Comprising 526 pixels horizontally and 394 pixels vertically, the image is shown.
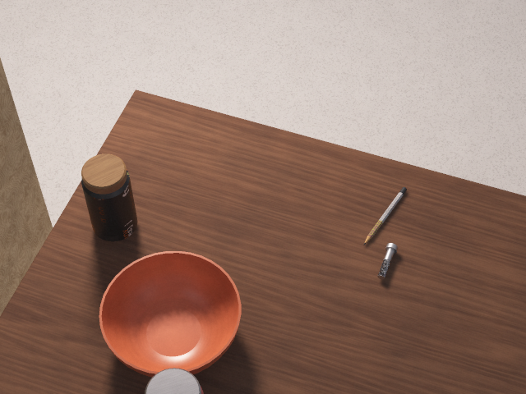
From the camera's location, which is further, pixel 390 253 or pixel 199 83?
pixel 199 83

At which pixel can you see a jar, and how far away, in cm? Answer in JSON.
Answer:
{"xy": [109, 197], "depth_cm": 121.1}

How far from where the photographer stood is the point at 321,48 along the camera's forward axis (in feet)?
8.037

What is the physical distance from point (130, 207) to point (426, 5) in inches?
59.77

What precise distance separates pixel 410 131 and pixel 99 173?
1.215m

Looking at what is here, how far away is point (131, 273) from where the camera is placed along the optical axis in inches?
47.70

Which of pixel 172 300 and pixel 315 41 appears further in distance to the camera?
pixel 315 41

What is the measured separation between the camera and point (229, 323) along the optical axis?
1.190 meters

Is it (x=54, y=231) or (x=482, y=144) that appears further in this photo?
(x=482, y=144)

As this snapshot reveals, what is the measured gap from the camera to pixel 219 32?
2483 mm

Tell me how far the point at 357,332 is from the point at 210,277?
0.198m

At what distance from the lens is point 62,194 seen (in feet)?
7.124

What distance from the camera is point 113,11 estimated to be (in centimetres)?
252.9

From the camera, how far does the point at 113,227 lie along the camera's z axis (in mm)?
1263

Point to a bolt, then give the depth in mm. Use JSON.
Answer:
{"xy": [387, 259], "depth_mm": 1264}

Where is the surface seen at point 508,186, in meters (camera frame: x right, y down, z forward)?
(0.559, -0.023, 2.184)

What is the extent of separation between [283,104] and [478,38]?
1.823 ft

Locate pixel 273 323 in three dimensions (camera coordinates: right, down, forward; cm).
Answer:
(1.3, 16.2, 122.0)

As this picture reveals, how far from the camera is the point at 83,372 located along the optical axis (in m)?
1.180
